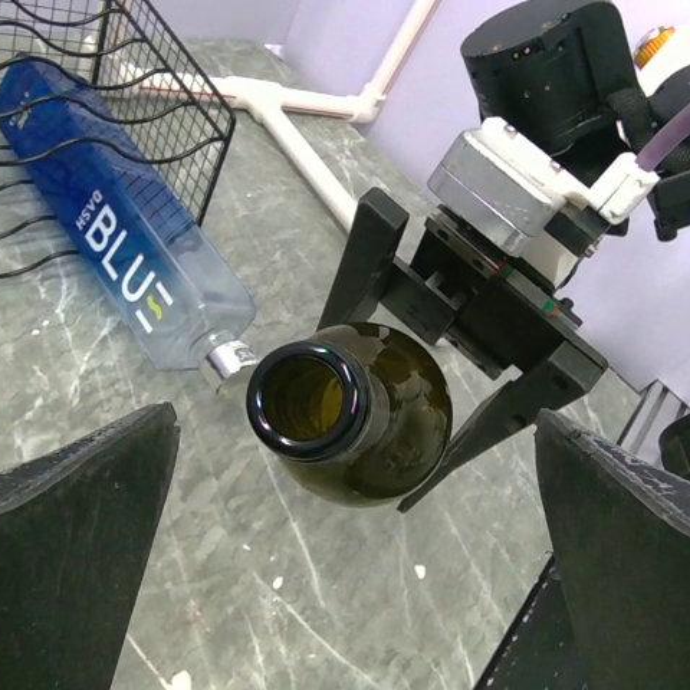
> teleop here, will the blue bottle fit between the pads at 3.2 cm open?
Nope.
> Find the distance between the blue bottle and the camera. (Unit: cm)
38.1 cm.
